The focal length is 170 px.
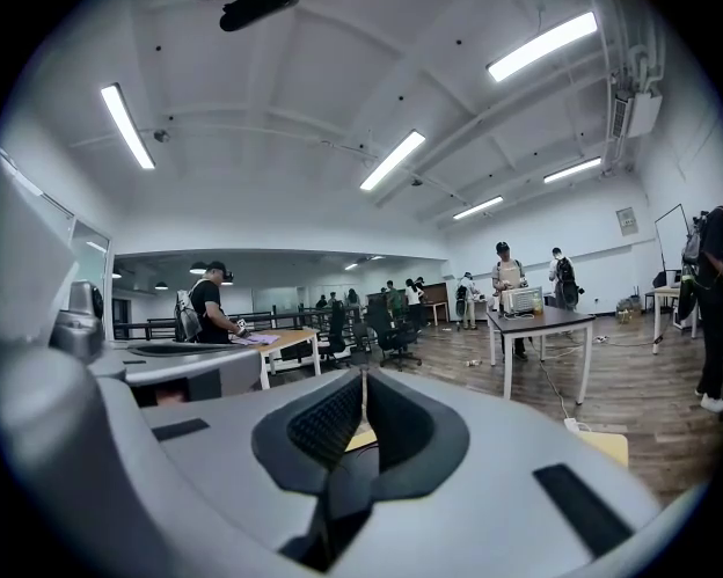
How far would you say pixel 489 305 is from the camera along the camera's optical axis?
13.116 ft

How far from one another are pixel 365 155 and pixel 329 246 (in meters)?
1.70

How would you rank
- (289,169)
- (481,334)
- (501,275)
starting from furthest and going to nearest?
(481,334)
(289,169)
(501,275)

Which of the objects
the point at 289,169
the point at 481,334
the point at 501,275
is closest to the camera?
the point at 501,275

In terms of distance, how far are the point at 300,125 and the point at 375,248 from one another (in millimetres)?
2619

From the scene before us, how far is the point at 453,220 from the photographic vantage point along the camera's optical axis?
4.62 metres

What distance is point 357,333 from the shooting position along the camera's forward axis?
3130mm

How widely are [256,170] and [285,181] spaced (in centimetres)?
55.2

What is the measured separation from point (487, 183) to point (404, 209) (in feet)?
6.64

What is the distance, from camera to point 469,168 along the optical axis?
265.8 centimetres

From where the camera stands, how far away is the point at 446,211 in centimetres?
386.3

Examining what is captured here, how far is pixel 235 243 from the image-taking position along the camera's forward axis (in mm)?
2330

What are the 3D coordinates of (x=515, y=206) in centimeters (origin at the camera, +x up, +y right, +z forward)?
(205.0, 384.2, 330.2)

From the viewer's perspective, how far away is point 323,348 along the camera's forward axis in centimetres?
237.9

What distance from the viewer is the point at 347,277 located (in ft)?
18.76

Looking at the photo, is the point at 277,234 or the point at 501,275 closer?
the point at 501,275

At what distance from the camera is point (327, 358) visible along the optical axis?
8.496 feet

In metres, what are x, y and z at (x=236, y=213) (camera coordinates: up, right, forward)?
(1.195, -2.000, 2.354)

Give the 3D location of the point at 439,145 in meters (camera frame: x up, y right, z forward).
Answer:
(2.200, 1.191, 2.099)

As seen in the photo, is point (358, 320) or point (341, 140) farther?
point (358, 320)

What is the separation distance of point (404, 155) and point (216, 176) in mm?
2992

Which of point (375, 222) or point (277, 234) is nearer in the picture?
point (277, 234)

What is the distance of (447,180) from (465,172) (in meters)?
0.39
